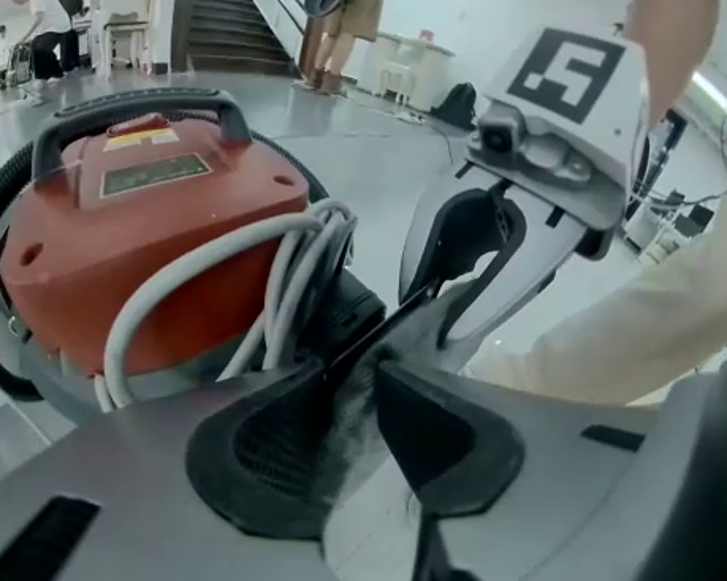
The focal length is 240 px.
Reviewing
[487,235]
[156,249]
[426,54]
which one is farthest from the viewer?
[426,54]

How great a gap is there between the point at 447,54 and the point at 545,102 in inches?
121.12

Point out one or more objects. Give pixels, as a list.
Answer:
- staircase (220, 5)

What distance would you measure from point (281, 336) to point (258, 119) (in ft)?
2.650

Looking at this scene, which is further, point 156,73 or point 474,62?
point 474,62

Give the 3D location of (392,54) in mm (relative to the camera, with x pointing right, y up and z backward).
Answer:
(386, 2642, -1922)

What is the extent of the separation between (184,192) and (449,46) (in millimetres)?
3457

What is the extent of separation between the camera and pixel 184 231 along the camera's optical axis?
0.233 feet

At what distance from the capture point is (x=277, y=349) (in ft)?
0.335

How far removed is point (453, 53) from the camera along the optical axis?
187.2 centimetres

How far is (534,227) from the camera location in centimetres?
11.0

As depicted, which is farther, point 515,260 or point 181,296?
point 515,260

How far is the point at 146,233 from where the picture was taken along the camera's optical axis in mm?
65

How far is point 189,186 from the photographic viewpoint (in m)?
0.088

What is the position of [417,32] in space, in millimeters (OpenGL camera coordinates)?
(745, 3082, -1878)

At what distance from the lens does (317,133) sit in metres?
0.623

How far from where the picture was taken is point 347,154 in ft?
2.300

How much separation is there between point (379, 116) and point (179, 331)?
1491 millimetres
